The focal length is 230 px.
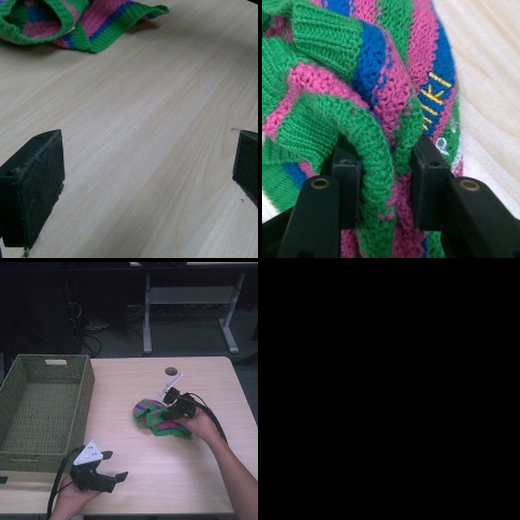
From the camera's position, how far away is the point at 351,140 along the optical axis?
0.08 m

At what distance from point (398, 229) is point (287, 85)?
0.218 feet

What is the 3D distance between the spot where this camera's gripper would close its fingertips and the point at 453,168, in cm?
3.9

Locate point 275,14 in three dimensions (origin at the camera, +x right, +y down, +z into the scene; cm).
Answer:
(-4.5, -4.5, 8.5)

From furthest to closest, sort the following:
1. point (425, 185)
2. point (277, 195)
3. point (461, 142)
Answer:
point (461, 142), point (277, 195), point (425, 185)

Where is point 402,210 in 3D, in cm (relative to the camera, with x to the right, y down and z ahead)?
(0.4, 2.9, 8.6)

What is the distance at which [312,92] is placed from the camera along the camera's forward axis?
3.04 inches

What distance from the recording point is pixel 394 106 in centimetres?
8.4

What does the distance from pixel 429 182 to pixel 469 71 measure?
10.3 cm

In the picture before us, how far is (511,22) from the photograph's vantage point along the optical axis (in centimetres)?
16.6

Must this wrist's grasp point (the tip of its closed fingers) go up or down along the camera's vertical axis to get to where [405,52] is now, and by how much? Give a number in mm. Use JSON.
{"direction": "up", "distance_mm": 40}

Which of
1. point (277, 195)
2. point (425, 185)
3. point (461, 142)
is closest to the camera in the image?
point (425, 185)

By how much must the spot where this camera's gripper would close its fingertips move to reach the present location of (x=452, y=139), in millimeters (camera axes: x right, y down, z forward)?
(36, -2, 1)

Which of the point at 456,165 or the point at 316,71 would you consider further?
the point at 456,165

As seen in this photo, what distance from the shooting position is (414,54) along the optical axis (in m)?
0.10

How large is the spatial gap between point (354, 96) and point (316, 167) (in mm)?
36

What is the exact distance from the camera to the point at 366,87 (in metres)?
0.08

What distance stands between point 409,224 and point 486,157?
78mm

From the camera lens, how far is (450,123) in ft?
0.37

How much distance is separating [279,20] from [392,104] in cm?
5.9

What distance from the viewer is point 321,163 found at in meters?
0.09

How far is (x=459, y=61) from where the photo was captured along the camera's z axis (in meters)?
0.15

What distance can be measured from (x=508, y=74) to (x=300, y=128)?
13.4 centimetres

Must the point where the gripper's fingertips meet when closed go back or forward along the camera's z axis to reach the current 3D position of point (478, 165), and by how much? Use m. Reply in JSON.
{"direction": "forward", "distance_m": 0.031}

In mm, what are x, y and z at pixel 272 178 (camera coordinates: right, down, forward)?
(-55, 23, 102)

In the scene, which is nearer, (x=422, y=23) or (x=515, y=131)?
(x=422, y=23)

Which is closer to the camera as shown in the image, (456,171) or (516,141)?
(456,171)
